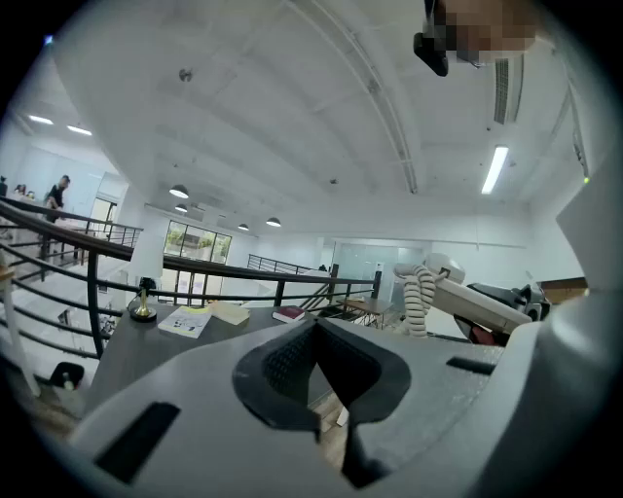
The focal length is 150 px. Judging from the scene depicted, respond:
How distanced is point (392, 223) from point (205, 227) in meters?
7.49

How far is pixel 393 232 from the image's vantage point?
11.750ft

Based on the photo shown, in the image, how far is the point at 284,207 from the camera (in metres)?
6.50

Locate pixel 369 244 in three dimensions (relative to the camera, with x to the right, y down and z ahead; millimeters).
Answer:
(2390, -124, 5884)

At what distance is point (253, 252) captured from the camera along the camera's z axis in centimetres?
739.7

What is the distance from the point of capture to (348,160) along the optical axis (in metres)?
3.09

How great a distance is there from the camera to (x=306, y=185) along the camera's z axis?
4.58 meters

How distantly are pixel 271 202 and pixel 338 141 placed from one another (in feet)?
13.69

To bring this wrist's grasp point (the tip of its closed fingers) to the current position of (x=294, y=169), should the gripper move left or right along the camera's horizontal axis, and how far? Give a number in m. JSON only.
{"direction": "left", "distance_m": 0.504}

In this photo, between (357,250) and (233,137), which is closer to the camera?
(233,137)

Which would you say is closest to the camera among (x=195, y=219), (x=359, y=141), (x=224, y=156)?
(x=359, y=141)

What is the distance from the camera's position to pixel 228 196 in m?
5.59

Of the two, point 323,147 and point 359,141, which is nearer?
point 359,141

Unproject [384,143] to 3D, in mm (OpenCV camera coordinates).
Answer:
(1414, -2054, 2363)

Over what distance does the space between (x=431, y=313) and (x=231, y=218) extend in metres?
8.39

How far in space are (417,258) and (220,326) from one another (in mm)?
5921

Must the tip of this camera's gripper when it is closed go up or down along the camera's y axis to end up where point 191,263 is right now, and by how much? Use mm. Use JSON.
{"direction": "down", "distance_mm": 54}

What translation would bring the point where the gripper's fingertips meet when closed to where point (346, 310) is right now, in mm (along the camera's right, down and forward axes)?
(573, 1032, 2255)

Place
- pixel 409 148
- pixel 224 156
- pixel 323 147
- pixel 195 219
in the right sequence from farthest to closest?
pixel 195 219, pixel 224 156, pixel 323 147, pixel 409 148

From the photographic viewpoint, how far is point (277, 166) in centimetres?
380.0

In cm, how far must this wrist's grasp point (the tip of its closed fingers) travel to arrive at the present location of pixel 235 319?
86.4

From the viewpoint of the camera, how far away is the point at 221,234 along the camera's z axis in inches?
256.53

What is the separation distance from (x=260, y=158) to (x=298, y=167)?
1.06 metres

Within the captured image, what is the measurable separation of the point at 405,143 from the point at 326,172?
2.23 meters

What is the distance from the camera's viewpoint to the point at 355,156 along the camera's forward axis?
2.98 metres

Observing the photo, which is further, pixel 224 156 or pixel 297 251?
pixel 297 251

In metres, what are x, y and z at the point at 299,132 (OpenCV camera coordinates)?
(-0.263, -2.378, 2.574)
